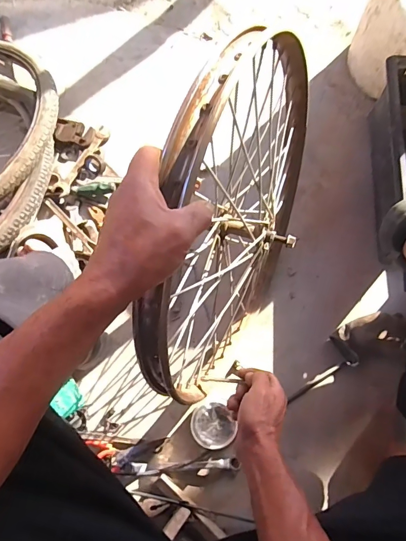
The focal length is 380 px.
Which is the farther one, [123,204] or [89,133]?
[89,133]

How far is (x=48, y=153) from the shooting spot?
2.698 ft

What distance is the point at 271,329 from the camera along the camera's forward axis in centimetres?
76.8

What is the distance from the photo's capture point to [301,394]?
2.421ft

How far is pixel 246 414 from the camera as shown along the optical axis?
466 mm

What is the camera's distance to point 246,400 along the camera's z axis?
0.476m

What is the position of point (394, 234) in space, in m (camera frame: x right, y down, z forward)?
(0.311, -0.059, 0.616)

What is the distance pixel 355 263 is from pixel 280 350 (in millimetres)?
252

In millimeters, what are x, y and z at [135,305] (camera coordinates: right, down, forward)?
(-64, 33, 365)

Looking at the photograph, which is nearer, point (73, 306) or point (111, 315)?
point (73, 306)

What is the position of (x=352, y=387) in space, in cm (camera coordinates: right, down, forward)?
(28.9, 22.7, 73.5)

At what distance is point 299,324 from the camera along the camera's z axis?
0.773 meters

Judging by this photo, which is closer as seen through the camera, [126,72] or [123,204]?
[123,204]

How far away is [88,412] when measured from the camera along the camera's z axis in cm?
73.1

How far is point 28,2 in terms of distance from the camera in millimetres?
1057

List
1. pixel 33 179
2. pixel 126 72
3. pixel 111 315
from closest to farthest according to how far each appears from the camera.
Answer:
1. pixel 111 315
2. pixel 33 179
3. pixel 126 72

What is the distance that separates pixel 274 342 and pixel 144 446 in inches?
12.55

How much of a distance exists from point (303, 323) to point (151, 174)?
0.556 meters

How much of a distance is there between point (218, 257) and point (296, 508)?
331 millimetres

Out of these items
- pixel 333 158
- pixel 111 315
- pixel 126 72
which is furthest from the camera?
pixel 126 72

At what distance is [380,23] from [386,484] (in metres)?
0.852

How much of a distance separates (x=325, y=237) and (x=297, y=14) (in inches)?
25.51

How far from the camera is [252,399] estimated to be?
472 millimetres
